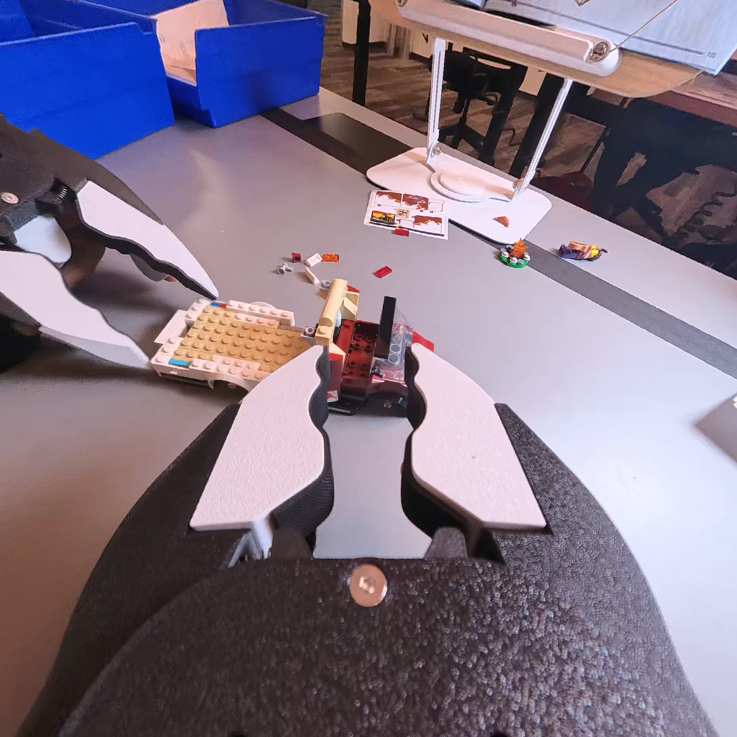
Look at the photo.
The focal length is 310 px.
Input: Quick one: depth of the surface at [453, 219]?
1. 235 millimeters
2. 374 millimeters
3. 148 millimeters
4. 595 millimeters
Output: 2
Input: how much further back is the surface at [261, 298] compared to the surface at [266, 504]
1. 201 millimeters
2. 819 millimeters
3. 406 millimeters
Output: 1
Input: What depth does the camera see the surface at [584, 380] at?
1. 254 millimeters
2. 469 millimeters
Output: 1
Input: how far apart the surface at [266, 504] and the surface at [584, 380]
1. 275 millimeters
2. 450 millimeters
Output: 1
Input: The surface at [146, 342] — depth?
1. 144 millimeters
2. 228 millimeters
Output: 2
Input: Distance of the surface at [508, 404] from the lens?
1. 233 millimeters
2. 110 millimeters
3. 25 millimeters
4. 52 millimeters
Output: 1
